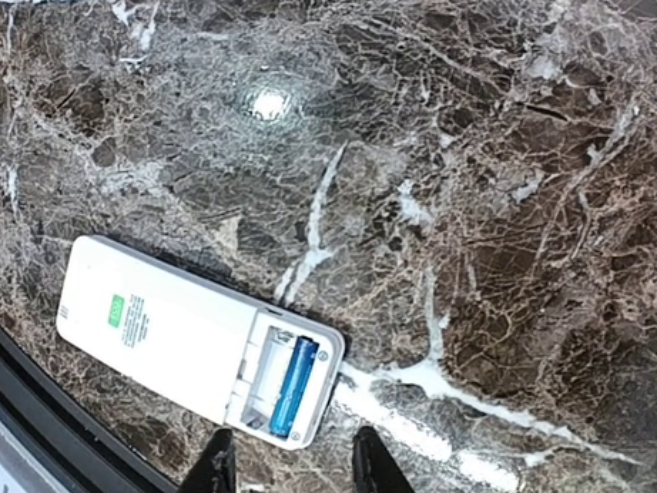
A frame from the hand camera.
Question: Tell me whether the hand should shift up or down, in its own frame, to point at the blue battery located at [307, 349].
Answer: Down

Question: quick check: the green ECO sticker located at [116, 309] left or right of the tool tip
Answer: Left

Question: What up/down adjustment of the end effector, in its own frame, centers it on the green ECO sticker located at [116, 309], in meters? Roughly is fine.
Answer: Down 0.05 meters

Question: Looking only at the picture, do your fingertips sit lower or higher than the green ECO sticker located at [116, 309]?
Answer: Lower

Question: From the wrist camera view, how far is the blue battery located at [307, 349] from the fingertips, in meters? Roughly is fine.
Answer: Approximately 0.09 meters

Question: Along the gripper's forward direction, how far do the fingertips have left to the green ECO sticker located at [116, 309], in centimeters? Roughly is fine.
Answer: Approximately 10 centimeters

